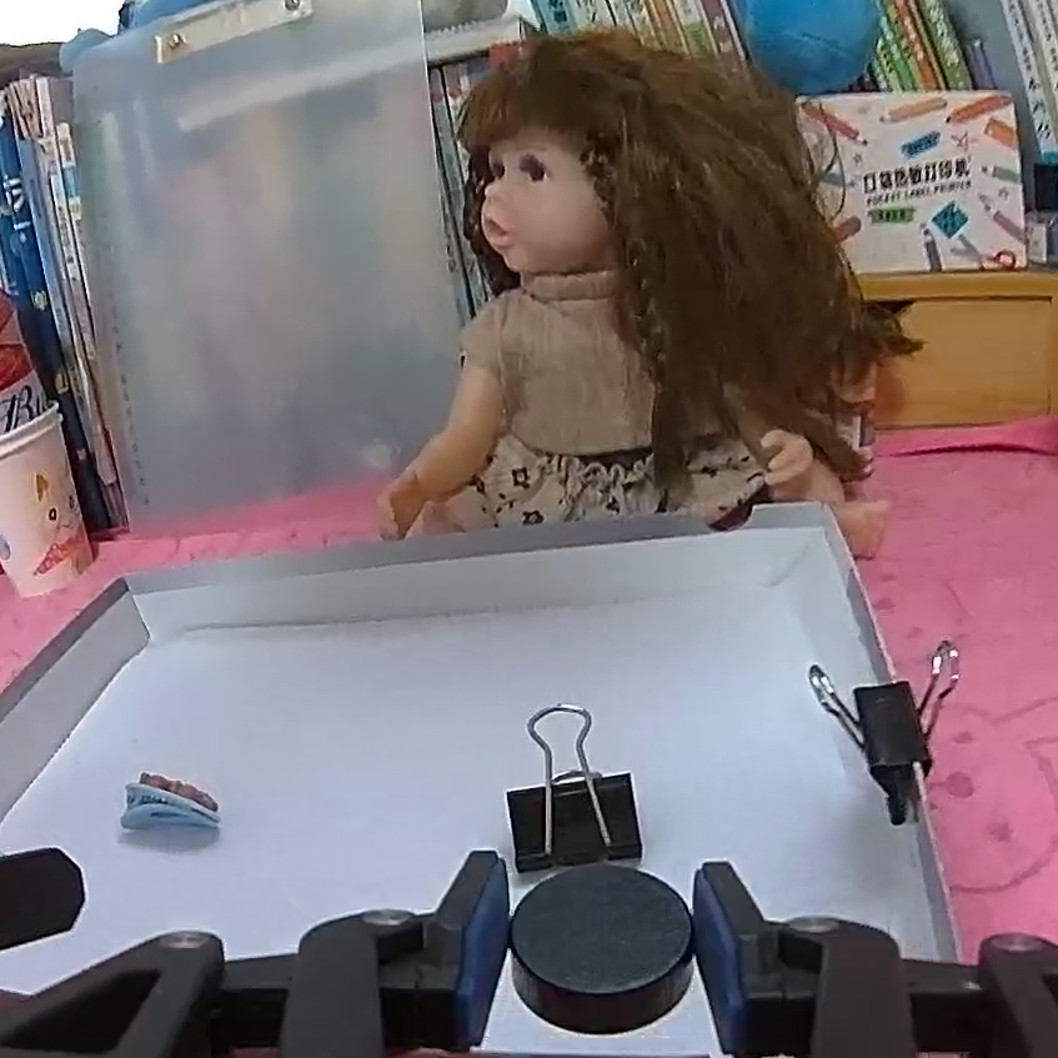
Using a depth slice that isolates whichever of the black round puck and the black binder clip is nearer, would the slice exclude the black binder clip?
yes
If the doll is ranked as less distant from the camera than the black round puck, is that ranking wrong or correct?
wrong
